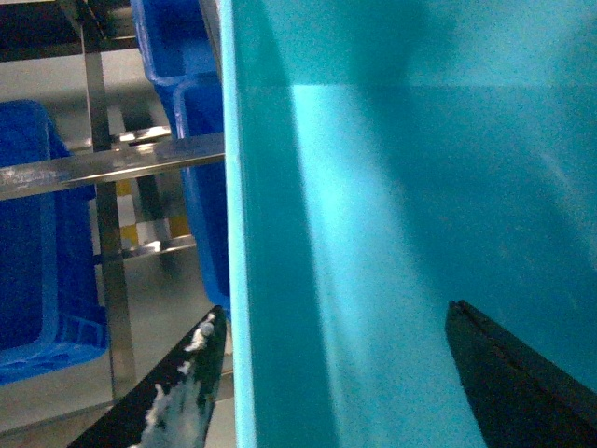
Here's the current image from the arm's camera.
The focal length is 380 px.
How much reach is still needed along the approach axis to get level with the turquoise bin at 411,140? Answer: 150 millimetres
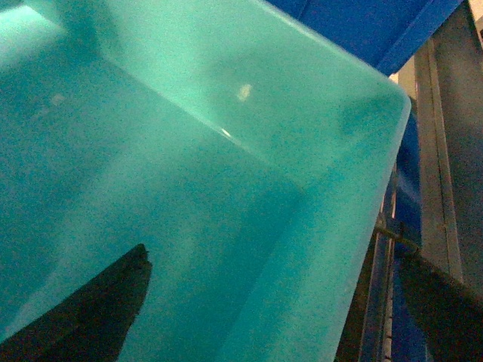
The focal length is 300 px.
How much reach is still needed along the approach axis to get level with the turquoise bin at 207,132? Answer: 141 millimetres
